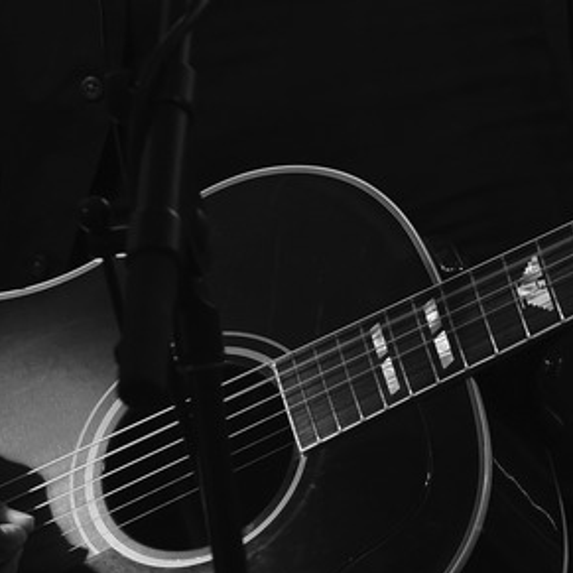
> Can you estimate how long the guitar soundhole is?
0.10 m, roughly.
